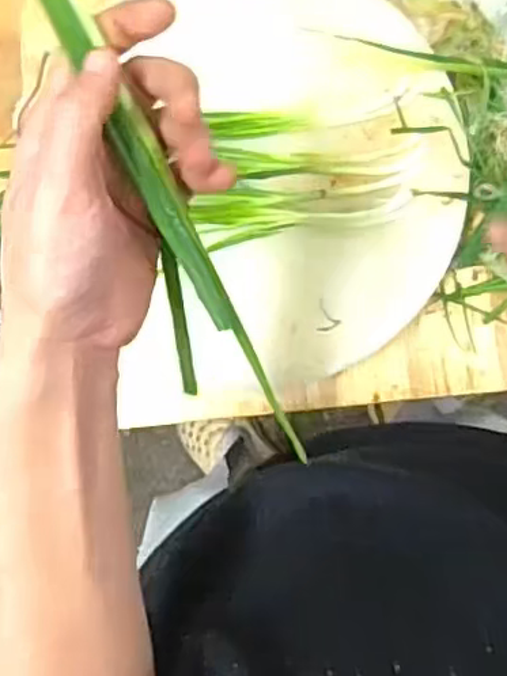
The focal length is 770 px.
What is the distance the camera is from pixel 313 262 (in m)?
0.628

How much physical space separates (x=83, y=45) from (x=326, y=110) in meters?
0.361

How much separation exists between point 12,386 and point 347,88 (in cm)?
42.5

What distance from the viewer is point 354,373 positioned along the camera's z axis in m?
0.684

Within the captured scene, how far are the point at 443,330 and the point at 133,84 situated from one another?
17.13 inches

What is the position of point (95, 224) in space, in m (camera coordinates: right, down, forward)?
(-0.060, -0.044, 0.289)

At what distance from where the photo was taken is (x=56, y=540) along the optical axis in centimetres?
33.5

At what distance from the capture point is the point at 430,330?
680mm

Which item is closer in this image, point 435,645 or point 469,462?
point 435,645

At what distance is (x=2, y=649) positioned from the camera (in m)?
0.334

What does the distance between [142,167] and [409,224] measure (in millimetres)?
353

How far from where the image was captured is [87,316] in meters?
0.309

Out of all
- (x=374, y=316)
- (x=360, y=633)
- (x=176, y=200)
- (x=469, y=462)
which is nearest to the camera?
(x=176, y=200)

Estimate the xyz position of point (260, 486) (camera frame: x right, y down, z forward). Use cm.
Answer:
(0.4, 9.0, 50.0)

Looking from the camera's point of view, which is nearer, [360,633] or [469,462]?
[360,633]

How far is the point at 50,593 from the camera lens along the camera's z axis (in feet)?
1.105

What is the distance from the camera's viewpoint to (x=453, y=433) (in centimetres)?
55.7

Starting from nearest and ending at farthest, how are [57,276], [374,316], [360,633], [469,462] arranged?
1. [57,276]
2. [360,633]
3. [469,462]
4. [374,316]

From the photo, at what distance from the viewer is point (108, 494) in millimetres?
353

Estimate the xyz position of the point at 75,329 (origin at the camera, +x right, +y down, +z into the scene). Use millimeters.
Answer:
(-71, -5, 308)

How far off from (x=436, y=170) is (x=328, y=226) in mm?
106

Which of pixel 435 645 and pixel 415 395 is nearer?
pixel 435 645

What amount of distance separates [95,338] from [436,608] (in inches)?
7.67
